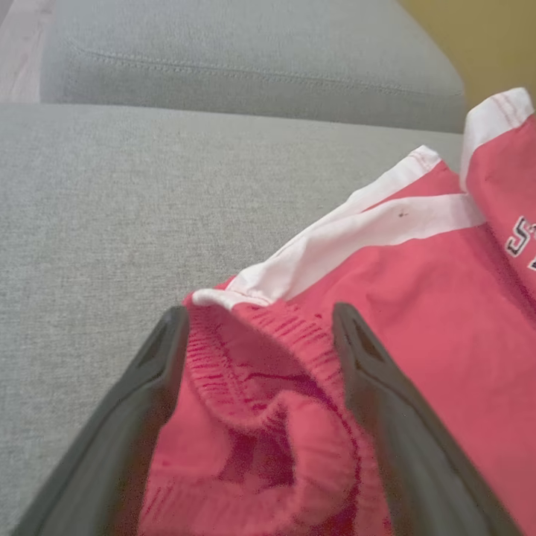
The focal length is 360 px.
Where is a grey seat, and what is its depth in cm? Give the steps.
Pixel: (326, 60)
Opposite edges: (48, 38), (453, 68)
Apparent size = sqrt((453 - 48)^2 + (68 - 38)^2) = 406 px
Physical size: about 52.1 cm
Distance from the camera = focal length * physical size / apparent size = 360 * 52.1 / 406 = 46.2 cm
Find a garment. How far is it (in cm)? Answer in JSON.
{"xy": [531, 343], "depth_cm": 15.9}
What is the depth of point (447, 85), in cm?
48.4
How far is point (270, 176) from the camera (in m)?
0.23
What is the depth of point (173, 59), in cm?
37.5
